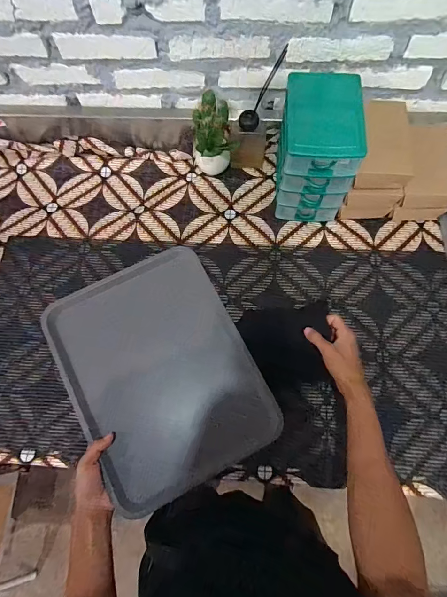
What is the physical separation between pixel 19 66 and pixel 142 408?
0.755m

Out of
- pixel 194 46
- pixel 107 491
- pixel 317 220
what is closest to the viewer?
pixel 107 491

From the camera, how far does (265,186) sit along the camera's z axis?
0.802m

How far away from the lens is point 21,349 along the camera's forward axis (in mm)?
684

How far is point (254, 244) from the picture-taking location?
74.7 cm

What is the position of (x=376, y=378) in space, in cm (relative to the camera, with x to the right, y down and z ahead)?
(29.1, 15.1, 63.9)

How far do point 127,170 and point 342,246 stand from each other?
0.545 meters

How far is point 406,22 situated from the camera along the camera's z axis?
0.585m

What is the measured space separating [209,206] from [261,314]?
0.966 feet

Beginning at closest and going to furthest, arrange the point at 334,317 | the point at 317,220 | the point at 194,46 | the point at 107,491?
the point at 107,491, the point at 334,317, the point at 194,46, the point at 317,220

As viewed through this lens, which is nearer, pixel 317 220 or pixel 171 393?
pixel 171 393

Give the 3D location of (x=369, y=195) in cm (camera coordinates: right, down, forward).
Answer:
(30.1, -21.2, 69.5)

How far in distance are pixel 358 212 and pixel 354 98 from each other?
227 millimetres

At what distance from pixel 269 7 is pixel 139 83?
30.8 centimetres

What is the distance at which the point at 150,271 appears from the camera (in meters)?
0.595

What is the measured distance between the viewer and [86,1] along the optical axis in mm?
587

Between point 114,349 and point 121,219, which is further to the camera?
point 121,219

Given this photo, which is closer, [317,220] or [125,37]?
[125,37]

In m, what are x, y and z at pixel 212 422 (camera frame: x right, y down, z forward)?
(-0.017, 0.200, 0.544)

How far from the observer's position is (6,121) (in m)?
0.824

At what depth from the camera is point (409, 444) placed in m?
0.595

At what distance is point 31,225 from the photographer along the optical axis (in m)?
0.793

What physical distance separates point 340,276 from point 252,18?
0.502 meters
